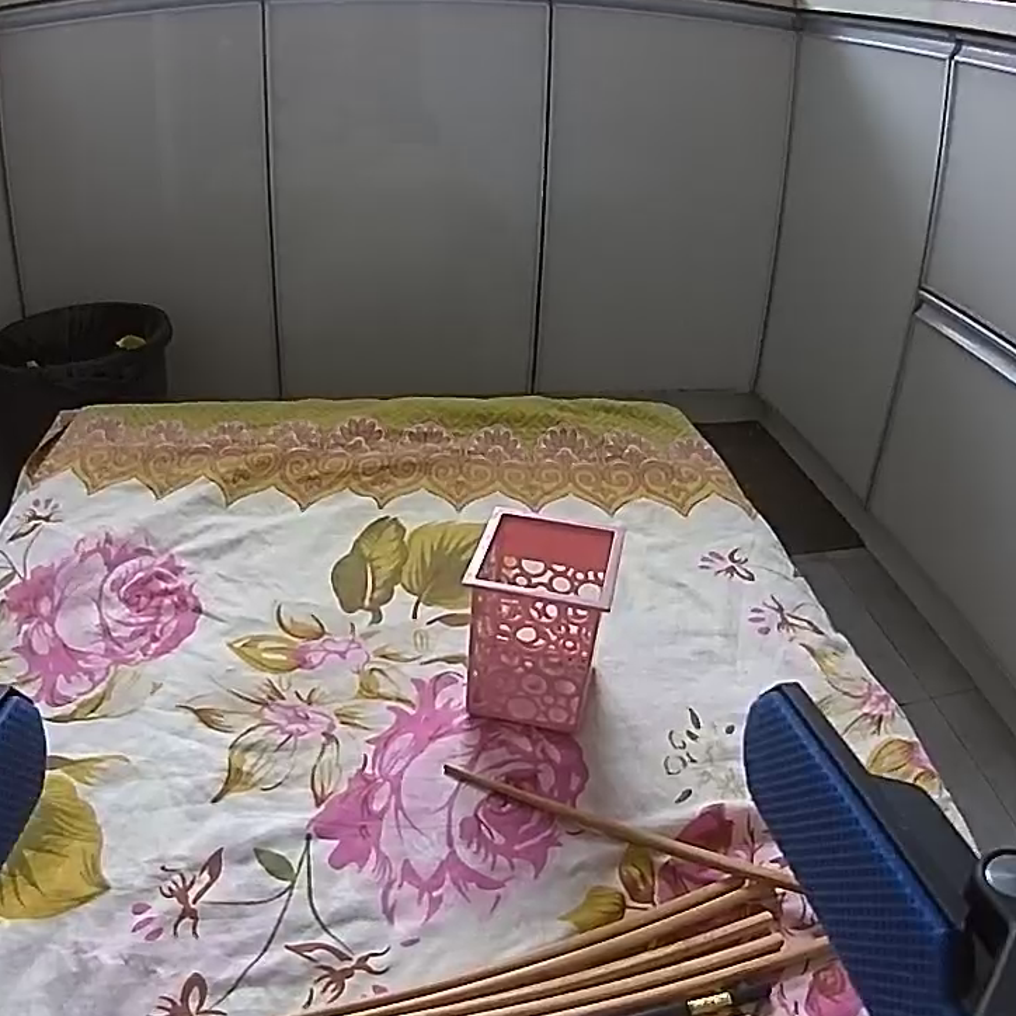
After the wrist spins the camera 360 degrees about its viewing axis, where does the floral cloth near (225, 601) appear, right or left?
Answer:
left
Which way should the floral cloth near (225, 601) slide to get farther from the centre of the photo, right or left?
Answer:
left
A crop window starts centred on the image; to move it farther from the dark bin near (84, 372), should it slide right or left?
Answer:
right
